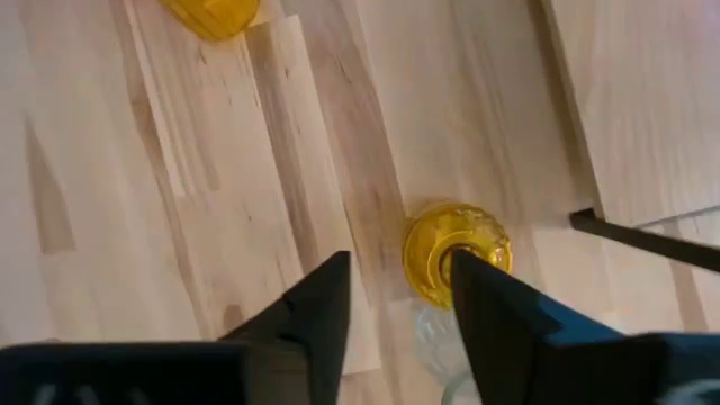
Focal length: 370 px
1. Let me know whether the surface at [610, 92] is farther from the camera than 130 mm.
Yes.
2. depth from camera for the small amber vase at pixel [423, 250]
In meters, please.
Roughly 0.187 m from the viewpoint.
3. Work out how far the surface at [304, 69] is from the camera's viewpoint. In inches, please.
Roughly 10.8 in.
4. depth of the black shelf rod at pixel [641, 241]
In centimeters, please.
The black shelf rod at pixel [641, 241] sits about 19.2 cm away.
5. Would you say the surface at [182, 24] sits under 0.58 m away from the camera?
Yes.
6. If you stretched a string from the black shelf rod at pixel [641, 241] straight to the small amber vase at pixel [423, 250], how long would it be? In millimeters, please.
roughly 118 mm
